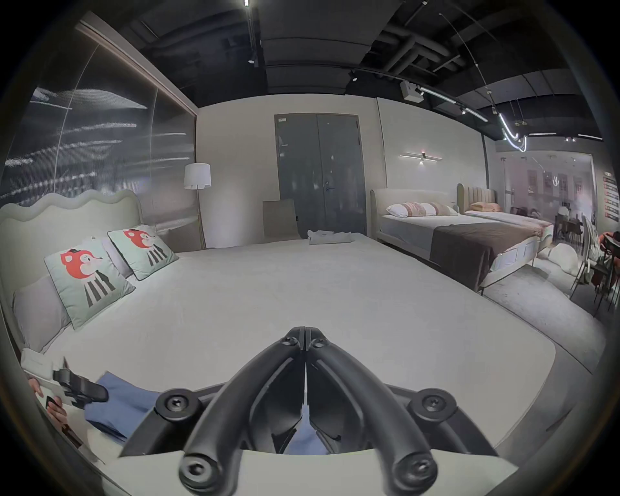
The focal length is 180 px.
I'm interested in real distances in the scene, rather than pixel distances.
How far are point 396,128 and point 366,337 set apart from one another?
369.7 centimetres

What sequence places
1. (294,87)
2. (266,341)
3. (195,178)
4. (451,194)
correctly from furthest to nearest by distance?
1. (451,194)
2. (294,87)
3. (195,178)
4. (266,341)

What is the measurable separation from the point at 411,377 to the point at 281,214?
1.966 metres

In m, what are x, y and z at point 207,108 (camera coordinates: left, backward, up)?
(1.784, -2.241, 2.448)

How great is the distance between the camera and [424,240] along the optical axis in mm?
1782

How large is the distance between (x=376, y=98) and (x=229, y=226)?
3.531m

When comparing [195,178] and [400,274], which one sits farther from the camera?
[195,178]

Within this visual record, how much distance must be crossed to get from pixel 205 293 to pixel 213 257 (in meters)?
0.543

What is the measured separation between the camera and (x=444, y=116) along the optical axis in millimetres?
2688

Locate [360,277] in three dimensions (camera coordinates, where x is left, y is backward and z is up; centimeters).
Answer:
(-18.8, -66.4, -10.8)

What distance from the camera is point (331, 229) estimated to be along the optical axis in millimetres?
3079

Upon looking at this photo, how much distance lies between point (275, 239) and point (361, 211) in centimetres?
175.9

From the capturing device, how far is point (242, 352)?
340 mm

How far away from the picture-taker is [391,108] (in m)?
2.594

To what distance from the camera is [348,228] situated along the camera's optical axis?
3.113m

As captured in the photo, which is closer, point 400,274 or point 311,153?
point 400,274

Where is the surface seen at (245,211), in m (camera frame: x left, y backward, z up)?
(1.027, -2.787, 0.609)

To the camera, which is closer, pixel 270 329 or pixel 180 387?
pixel 180 387

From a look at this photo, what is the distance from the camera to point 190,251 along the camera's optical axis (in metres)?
2.242

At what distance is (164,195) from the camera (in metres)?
1.673

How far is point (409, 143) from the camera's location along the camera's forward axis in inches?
110.29

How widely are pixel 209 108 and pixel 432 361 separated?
3.861 metres

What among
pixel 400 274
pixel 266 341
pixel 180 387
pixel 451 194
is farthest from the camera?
pixel 451 194
